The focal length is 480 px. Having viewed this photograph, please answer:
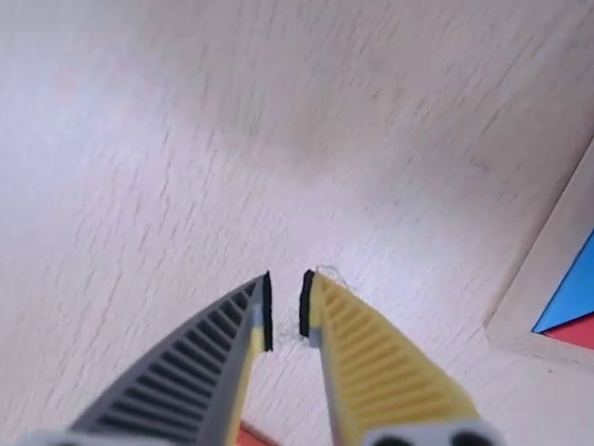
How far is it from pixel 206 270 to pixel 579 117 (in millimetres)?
124

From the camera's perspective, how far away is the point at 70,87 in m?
0.139

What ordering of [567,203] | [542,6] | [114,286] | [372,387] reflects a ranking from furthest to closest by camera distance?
1. [114,286]
2. [567,203]
3. [542,6]
4. [372,387]

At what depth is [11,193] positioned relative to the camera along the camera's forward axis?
0.511 feet

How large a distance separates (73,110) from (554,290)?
16.2cm

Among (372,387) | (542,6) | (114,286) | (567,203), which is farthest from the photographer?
(114,286)

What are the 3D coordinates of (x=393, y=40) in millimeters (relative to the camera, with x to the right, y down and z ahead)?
(26, -49, 130)

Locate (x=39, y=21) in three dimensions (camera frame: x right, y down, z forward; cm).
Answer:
(-7.0, -5.5, 13.1)

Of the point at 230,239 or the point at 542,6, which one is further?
the point at 230,239

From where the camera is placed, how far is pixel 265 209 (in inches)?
6.03

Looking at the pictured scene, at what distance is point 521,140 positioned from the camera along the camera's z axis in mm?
141

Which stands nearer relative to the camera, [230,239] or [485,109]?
[485,109]

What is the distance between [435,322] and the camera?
0.170 meters

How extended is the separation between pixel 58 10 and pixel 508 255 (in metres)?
0.152

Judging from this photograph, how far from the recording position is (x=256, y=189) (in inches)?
5.92

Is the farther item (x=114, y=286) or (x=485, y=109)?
(x=114, y=286)

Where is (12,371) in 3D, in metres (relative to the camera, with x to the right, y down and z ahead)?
(-0.112, 0.059, 0.191)

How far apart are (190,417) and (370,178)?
9.0 centimetres

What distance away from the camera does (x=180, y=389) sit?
0.286 ft

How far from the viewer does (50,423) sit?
0.664 feet

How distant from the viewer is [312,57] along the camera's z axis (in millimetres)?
132

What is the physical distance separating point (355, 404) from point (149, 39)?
0.107m
